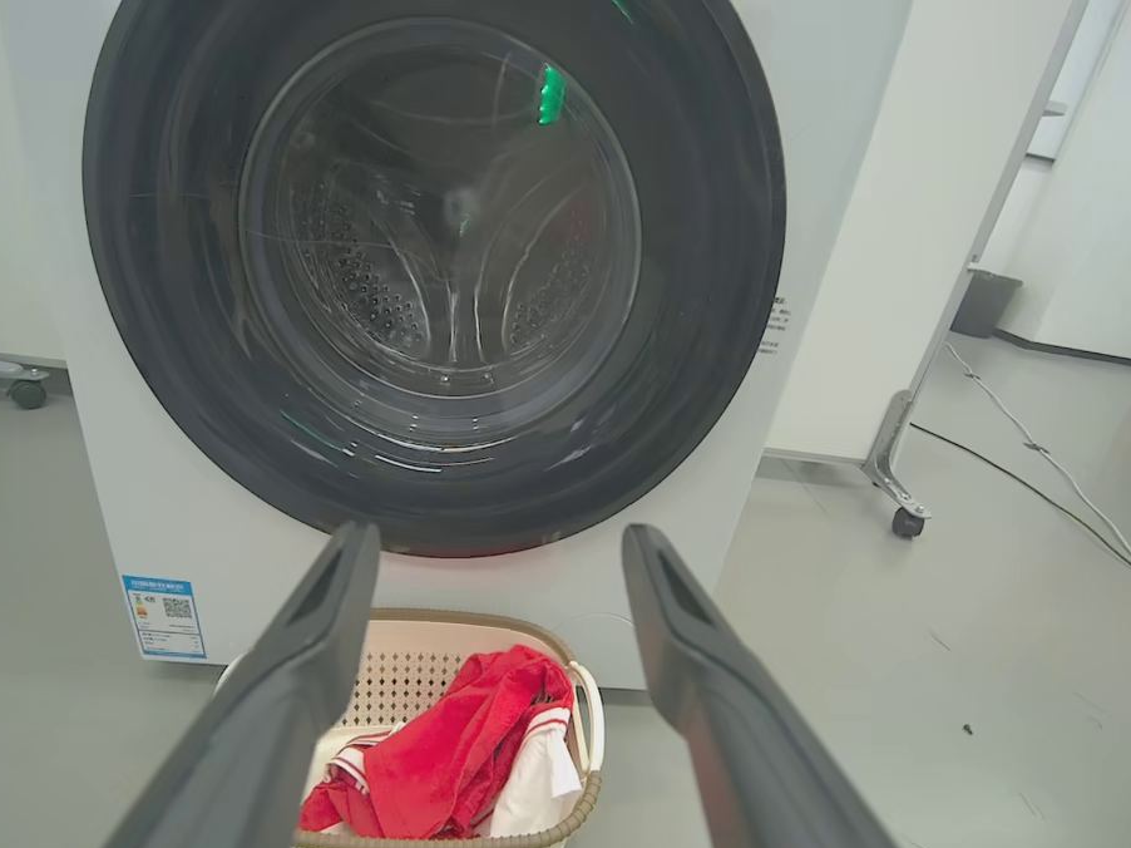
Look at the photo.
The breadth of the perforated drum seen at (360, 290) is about 284 millimeters.
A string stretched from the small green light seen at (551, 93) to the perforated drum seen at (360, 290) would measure 204 millimeters.
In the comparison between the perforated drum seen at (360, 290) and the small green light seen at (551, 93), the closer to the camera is the small green light.
